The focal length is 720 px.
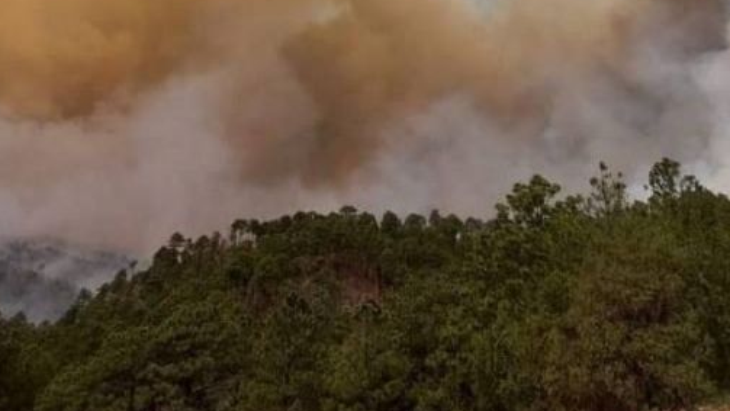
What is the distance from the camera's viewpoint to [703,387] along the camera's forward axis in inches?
1029

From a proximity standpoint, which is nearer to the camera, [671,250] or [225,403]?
[671,250]

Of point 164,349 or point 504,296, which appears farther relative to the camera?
point 164,349

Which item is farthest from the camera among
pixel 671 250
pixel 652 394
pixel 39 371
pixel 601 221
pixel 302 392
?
pixel 39 371

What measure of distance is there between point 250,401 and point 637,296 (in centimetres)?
3679

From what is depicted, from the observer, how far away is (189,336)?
63.2m

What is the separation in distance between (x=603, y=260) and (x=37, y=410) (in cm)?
4822

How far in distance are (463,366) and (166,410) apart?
3292 cm

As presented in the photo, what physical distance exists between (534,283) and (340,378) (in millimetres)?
14875

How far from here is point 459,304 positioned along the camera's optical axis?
3728cm

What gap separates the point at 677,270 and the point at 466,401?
11.5 metres

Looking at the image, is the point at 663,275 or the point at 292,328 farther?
the point at 292,328

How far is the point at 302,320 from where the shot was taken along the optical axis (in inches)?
2610

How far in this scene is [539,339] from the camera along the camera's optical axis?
3062 cm

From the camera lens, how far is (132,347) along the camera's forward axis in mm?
61314

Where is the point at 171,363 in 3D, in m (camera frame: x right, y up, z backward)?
(-16.42, -13.63, -61.17)

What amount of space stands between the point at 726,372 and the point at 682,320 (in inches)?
225

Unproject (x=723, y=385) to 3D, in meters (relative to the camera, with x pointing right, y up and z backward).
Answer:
(16.80, -8.43, -32.04)

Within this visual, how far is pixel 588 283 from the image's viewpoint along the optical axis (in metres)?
30.6

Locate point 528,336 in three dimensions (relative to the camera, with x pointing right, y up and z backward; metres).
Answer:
(7.31, -5.84, -31.13)

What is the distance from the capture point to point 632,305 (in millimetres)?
29229

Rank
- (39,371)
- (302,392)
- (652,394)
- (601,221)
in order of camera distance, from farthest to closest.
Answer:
(39,371)
(302,392)
(601,221)
(652,394)

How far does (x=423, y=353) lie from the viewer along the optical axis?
40280 millimetres
